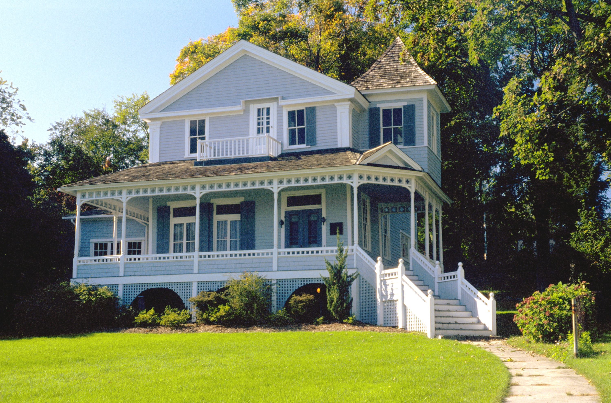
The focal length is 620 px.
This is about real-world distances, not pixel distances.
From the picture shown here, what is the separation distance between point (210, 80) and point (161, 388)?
17.2 m

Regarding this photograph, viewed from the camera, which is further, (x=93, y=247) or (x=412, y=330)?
(x=93, y=247)

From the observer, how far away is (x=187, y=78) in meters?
24.9

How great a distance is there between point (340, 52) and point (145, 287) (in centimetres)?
2134

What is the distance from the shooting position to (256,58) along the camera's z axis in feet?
80.3

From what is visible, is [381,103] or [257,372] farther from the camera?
[381,103]

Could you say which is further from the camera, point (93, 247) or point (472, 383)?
point (93, 247)

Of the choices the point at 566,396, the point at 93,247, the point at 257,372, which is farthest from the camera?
the point at 93,247

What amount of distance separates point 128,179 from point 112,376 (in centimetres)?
1201

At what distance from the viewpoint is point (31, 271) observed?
22.4 metres

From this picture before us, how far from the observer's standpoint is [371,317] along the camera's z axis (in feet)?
60.0

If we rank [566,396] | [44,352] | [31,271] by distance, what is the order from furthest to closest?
[31,271] > [44,352] > [566,396]

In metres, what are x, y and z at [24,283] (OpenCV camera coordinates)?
(-9.61, 2.81, 21.34)

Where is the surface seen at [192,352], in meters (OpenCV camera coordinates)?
(-2.43, 3.24, 13.39)

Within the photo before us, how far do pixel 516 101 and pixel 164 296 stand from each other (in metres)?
13.9

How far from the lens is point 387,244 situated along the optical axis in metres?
25.4

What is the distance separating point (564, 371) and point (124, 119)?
4205 cm

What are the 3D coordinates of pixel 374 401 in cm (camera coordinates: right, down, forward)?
(96, 280, 870)

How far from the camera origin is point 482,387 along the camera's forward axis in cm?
954

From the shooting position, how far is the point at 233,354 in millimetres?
12828

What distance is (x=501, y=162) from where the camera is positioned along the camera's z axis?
30781mm

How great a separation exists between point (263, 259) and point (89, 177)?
92.0 ft

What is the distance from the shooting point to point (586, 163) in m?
23.4
